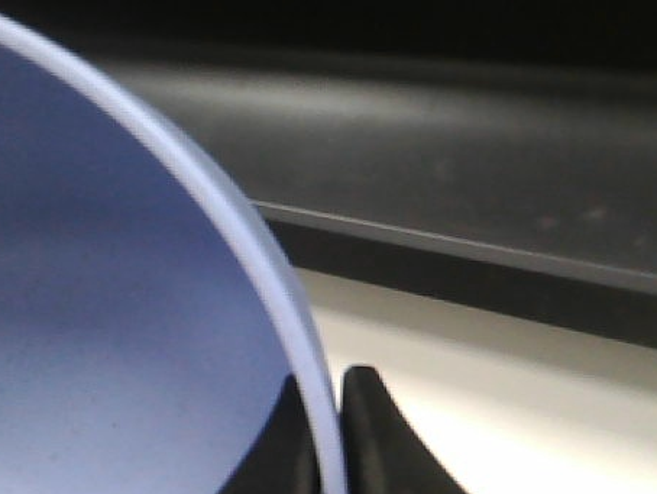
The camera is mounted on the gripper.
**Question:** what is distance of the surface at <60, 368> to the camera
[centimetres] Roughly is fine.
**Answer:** 15 centimetres

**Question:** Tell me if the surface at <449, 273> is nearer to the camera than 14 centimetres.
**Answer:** no

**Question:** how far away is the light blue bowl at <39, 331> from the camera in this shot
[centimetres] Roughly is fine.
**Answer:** 15 centimetres

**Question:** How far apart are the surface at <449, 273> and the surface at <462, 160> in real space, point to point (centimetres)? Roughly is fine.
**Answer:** 6 centimetres

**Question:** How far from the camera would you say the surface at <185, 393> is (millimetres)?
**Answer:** 142 millimetres

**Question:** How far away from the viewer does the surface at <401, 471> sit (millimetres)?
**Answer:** 82 millimetres

